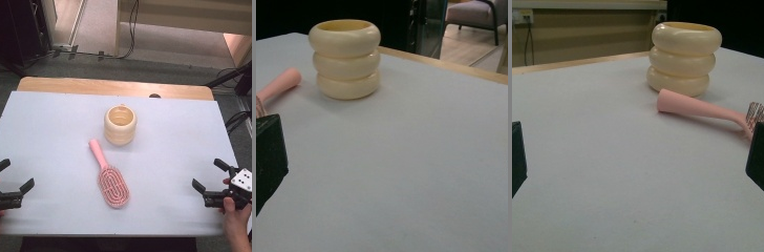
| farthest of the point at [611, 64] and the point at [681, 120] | point at [611, 64] |
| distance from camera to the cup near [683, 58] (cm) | 33 |
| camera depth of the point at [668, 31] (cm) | 33 |
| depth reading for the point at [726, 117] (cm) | 29 |
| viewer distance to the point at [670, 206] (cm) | 18 |
